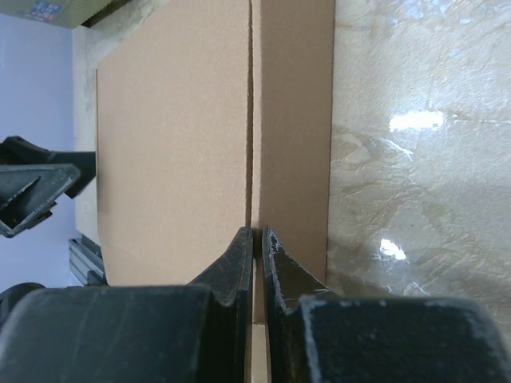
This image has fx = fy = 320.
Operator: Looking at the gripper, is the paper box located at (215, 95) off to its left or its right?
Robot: left
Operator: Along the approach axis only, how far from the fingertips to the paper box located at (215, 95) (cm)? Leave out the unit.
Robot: 6.2
